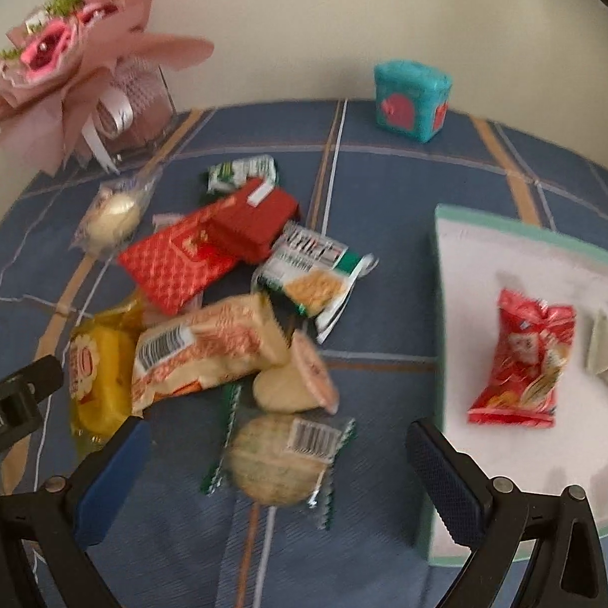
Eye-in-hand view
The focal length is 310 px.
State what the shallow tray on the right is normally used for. Holding or carrying items
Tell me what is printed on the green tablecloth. The tablecloth is blue rather than green, and it has white and brown lines on it.
Let me know whether the barcoded bread pack seen at (206, 356) exceeds 0.76in in width. True or false? true
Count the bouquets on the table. Just one
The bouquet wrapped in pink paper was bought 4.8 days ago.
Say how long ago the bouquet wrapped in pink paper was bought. The bouquet was bought 4.8 days ago.
